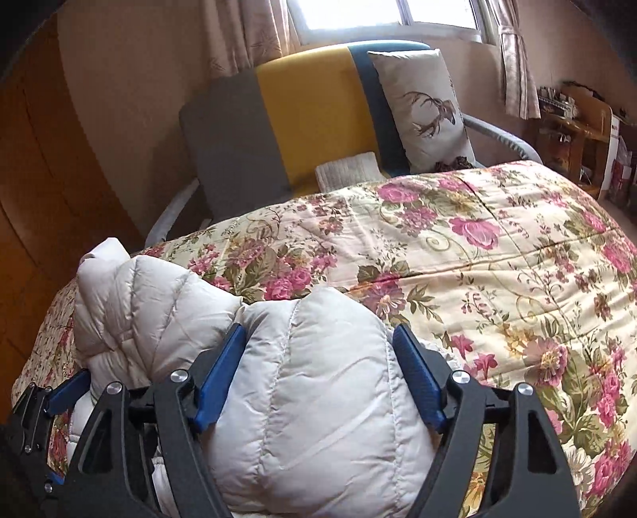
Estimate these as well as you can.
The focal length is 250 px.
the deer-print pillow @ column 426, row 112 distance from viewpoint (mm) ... 689
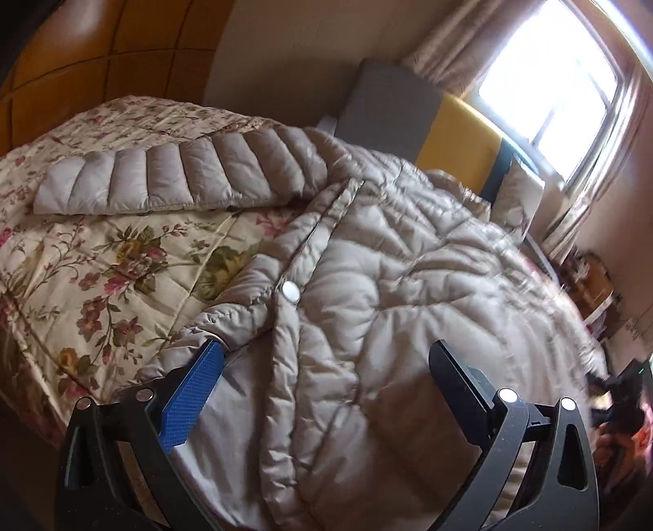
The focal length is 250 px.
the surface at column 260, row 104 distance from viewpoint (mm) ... 1144
